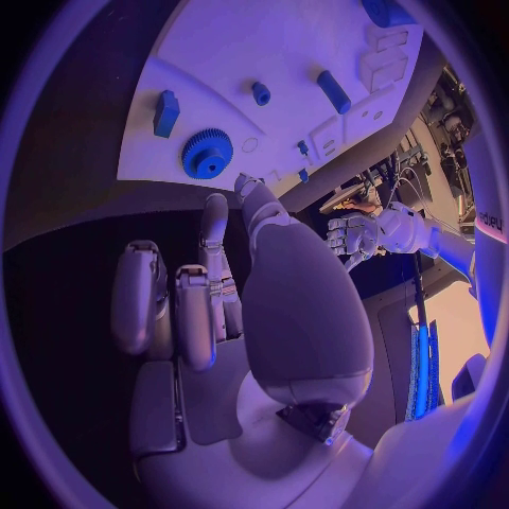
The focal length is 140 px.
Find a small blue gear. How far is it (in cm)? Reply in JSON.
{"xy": [206, 154], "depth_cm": 13.1}
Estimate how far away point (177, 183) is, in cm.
18.2
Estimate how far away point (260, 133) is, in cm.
15.8
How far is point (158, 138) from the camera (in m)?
0.104
